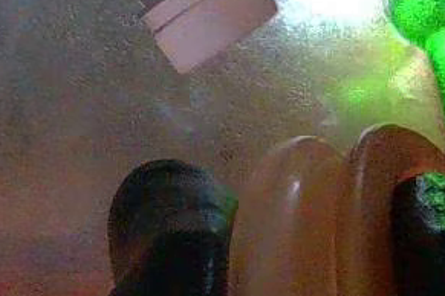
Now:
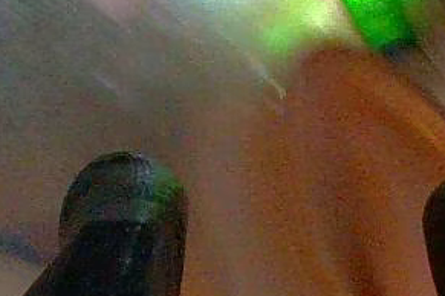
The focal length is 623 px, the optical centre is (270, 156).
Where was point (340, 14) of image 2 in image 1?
[426, 83]
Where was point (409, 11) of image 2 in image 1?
out of view
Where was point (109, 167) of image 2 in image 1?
on the gripper
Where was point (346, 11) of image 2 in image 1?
[433, 81]
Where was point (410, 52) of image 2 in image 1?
out of view
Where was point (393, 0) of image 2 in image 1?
out of view
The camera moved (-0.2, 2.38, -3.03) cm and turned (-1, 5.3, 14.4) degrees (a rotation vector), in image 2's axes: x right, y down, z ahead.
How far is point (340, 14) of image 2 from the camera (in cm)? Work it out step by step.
In image 1: (426, 83)
Lens distortion: small
With the camera's turn undone = (426, 83) rotated by (1, -5.3, -14.4) degrees = (343, 45)
Parallax in y = 45 - 14 = 31 px
Pixels from centre = 45 - 156 = -111 px
Depth = (focal length * move down - pixels from centre * move ahead) / parallax = (623 * 2.38 - (-111) * (-3.03)) / 31 = (1482.74 - 336.33) / 31 = 1146.41 / 31 = 37.0 cm
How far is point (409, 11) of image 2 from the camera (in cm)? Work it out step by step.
In image 1: out of view, so can't triangulate
Depth by eye ≈ 34.7 cm
